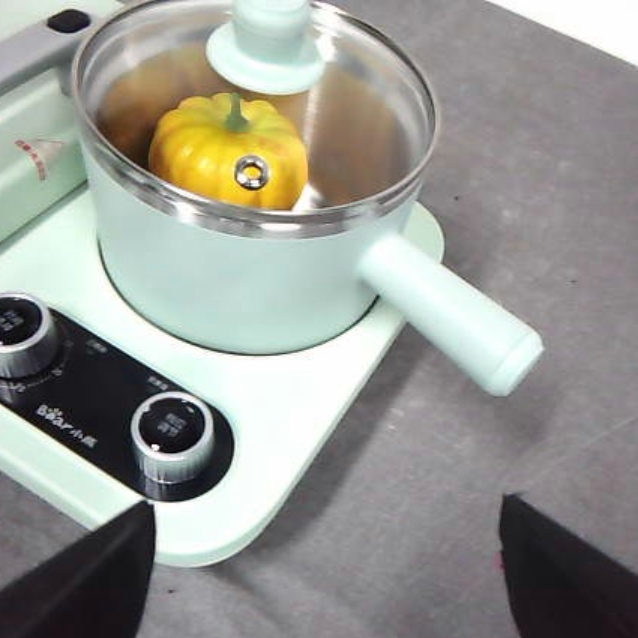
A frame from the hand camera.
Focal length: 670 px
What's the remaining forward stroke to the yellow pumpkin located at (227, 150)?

The yellow pumpkin located at (227, 150): 24 cm.

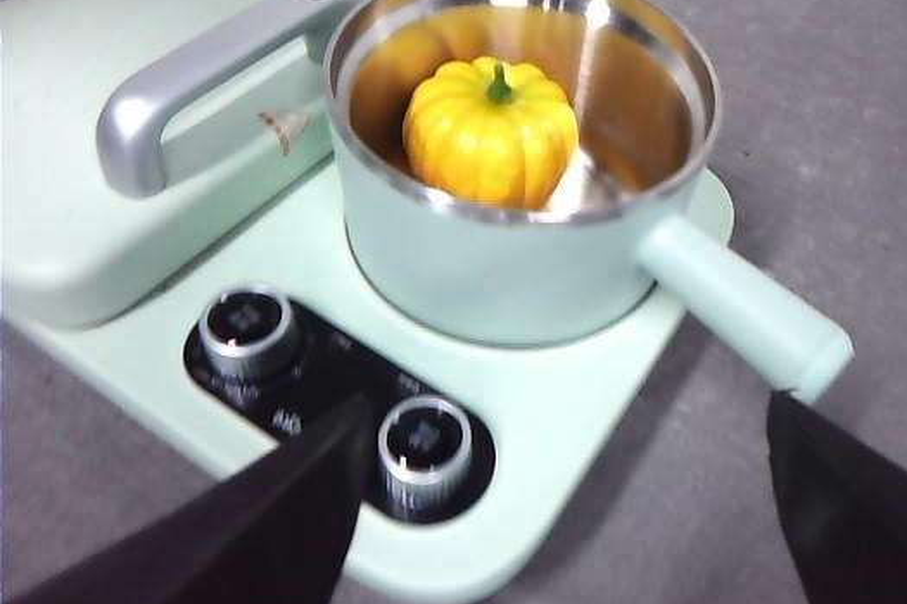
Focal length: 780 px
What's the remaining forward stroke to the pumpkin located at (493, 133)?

The pumpkin located at (493, 133): 23 cm.

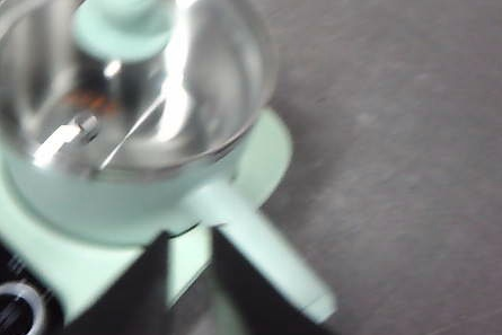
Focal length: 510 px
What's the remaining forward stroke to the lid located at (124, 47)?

The lid located at (124, 47): 13 cm.

